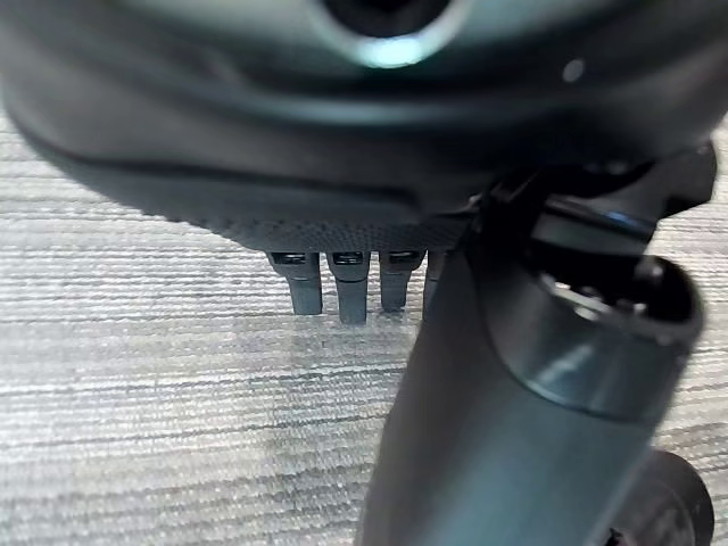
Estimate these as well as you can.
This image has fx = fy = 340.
Between the surface at <607, 486> and the surface at <193, 121>, what's the distance?
8.7cm
Please compare the surface at <504, 97> and the surface at <146, 289> and say which is nearer to the camera.
The surface at <504, 97>
Tell me how far into the scene the surface at <193, 121> sits, measured from the camera.
5.0cm
How far from the camera would you say the surface at <607, 486> is?
5.8cm
How far off is the surface at <238, 487> from whoever took this picture?
16.0cm
